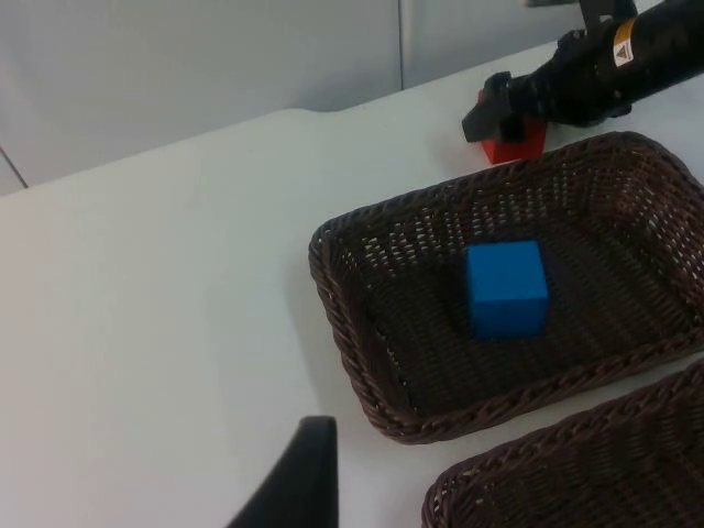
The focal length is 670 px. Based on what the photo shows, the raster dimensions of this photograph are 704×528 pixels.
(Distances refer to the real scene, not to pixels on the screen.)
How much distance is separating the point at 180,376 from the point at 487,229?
268 millimetres

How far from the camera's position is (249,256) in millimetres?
587

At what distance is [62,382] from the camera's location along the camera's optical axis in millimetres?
527

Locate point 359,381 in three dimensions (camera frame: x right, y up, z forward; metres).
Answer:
(0.002, -0.067, 0.429)

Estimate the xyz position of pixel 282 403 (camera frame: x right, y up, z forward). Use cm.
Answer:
(-5.5, -9.4, 50.0)

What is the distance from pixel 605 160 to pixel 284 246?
274 mm

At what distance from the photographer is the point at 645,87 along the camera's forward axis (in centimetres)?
47.2

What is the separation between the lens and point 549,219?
555 millimetres

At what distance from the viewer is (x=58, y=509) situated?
46.7 centimetres

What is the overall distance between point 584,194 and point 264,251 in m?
0.272

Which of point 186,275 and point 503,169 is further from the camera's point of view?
point 186,275

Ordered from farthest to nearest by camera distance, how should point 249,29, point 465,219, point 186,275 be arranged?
point 249,29 > point 186,275 > point 465,219

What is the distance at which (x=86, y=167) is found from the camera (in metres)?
0.668

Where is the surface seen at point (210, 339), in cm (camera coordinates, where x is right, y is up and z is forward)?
(-11.6, -5.0, 53.9)

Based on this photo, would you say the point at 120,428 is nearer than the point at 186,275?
Yes

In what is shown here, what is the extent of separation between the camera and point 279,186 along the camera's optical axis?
0.634m

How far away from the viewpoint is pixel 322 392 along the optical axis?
502 mm

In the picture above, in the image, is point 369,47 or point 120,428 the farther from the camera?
point 369,47

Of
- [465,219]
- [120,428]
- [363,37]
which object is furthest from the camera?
[363,37]

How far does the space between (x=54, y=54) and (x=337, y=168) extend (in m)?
0.259

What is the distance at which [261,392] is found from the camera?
0.507 meters

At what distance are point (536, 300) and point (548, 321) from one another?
0.054 m

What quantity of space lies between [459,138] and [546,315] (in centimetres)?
22.1
